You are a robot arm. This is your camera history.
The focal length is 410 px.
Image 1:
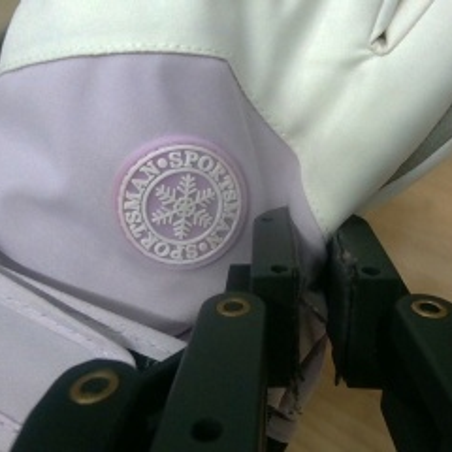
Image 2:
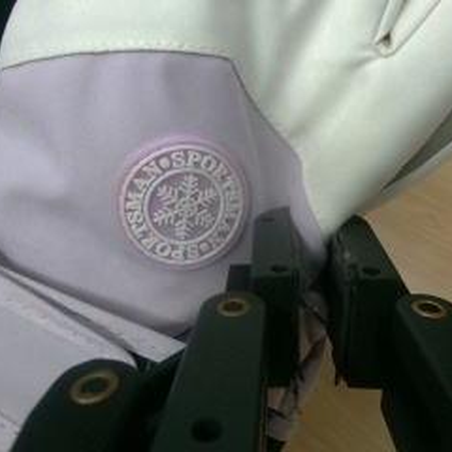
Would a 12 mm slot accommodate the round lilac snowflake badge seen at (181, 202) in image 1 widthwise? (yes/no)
no

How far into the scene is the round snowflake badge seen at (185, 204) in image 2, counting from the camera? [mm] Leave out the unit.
90

